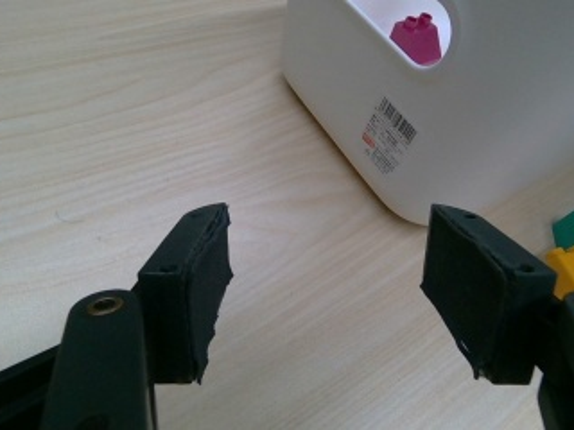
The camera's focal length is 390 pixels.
What's the depth of the spot at (31, 142) in this frame, in centimetres?
Answer:
~21.1cm
What depth would a depth sensor at the camera report for the spot at (567, 361), in centimetres?
Answer:
~6.2cm
Tell me how far into the scene the spot at (560, 117) sits, measured from the camera. Report lengths in centimetres.
Answer:
~16.3cm
